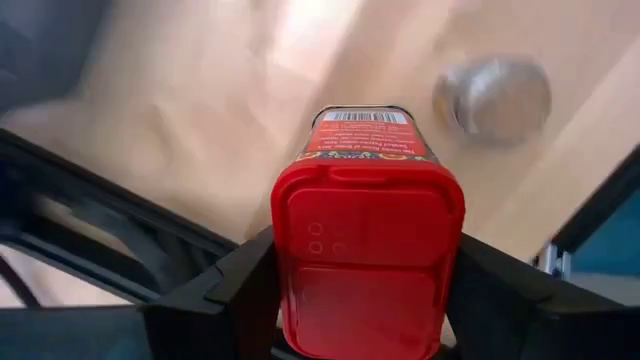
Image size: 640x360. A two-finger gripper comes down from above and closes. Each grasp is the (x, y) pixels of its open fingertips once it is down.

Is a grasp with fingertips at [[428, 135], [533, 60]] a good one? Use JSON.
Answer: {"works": true}

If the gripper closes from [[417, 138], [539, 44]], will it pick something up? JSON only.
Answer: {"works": true}

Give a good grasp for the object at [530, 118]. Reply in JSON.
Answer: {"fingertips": [[461, 150], [504, 41]]}

